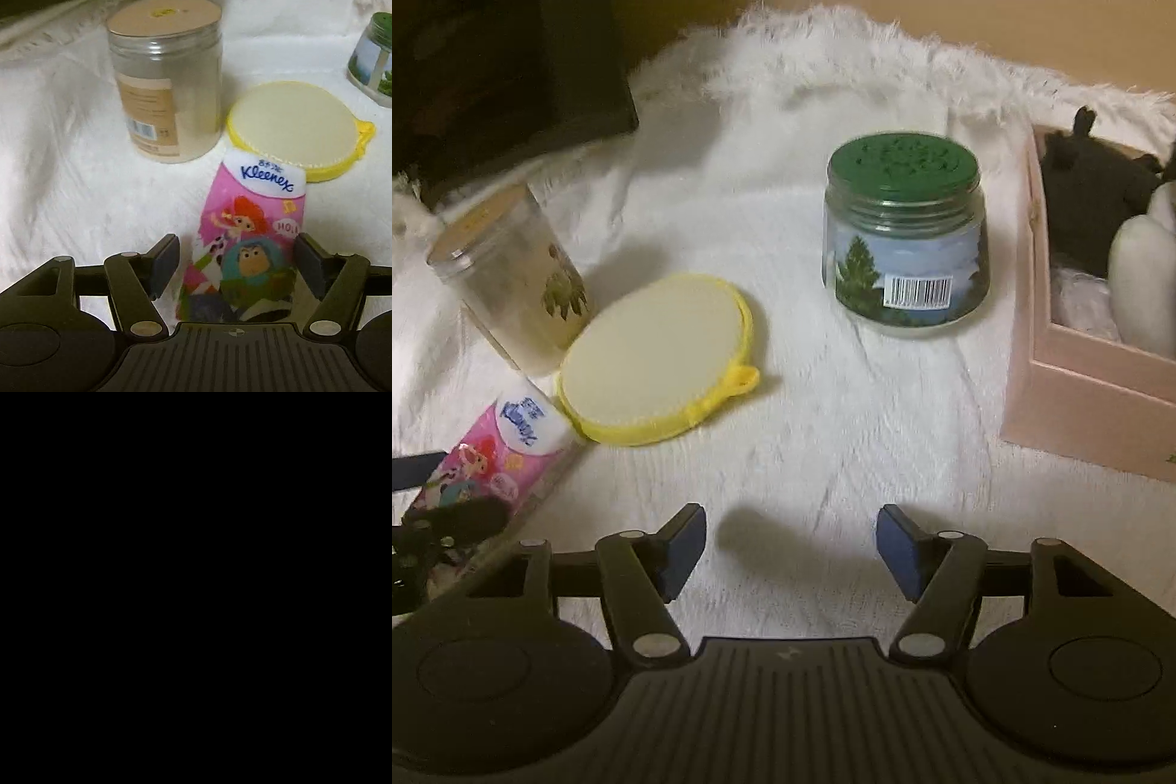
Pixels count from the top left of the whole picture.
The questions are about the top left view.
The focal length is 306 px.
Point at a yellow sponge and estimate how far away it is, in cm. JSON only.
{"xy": [294, 124], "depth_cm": 22.6}
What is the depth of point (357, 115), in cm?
26.8
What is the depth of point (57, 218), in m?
0.18
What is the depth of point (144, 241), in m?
0.17
